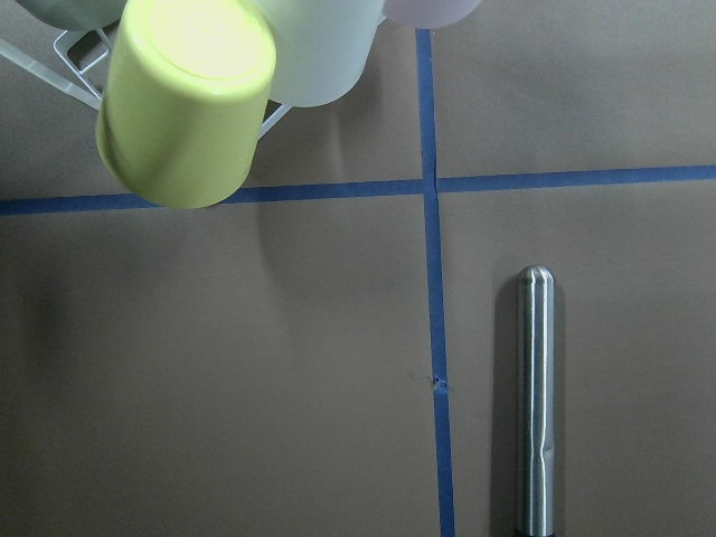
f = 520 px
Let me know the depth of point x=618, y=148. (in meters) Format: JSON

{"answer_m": 0.350}

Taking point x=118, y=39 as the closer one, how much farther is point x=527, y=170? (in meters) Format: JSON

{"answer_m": 0.157}

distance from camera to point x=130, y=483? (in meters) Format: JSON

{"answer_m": 0.347}

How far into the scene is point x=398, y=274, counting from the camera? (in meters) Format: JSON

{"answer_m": 0.348}

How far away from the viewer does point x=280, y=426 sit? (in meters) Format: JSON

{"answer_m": 0.349}

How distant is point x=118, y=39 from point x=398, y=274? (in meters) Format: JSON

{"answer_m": 0.213}

